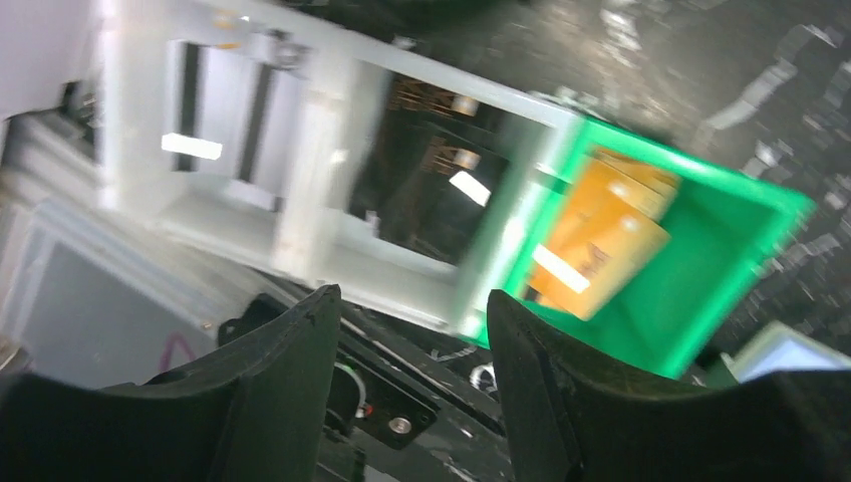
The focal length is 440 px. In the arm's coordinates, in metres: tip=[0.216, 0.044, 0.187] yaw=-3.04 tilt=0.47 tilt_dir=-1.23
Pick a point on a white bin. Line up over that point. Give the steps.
White bin: at (261, 221)
Spot straight below the gripper: (441, 178)
Error right in the image ≈ -0.136 m
Error up in the image ≈ -0.039 m
Image right, in the arm's axes = (cos(yaw), sin(yaw)) = (cos(-3.04), sin(-3.04)) = (-0.995, -0.101)
Image up, in the arm's axes = (-sin(yaw), cos(yaw)) = (0.101, -0.995)
Move = error right × image right + error up × image up = -0.136 × (-0.995, -0.101) + (-0.039) × (0.101, -0.995) = (0.131, 0.053) m
Target = tip + move = (0.216, 0.044) + (0.131, 0.053) = (0.347, 0.097) m
Length of the move = √(0.131² + 0.053²) = 0.141 m
Lined up before the move (within 0.02 m)? 0.141 ≥ 0.02, so no
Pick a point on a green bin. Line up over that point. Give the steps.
Green bin: at (734, 218)
Spot straight below the gripper: (441, 178)
Error right in the image ≈ 0.163 m
Error up in the image ≈ -0.005 m
Image right, in the arm's axes = (cos(yaw), sin(yaw)) = (cos(-3.04), sin(-3.04)) = (-0.995, -0.101)
Image up, in the arm's axes = (-sin(yaw), cos(yaw)) = (0.101, -0.995)
Move = error right × image right + error up × image up = 0.163 × (-0.995, -0.101) + (-0.005) × (0.101, -0.995) = (-0.163, -0.011) m
Target = tip + move = (0.216, 0.044) + (-0.163, -0.011) = (0.053, 0.033) m
Length of the move = √((-0.163)² + (-0.011)²) = 0.163 m
Lined up before the move (within 0.02 m)? 0.163 ≥ 0.02, so no
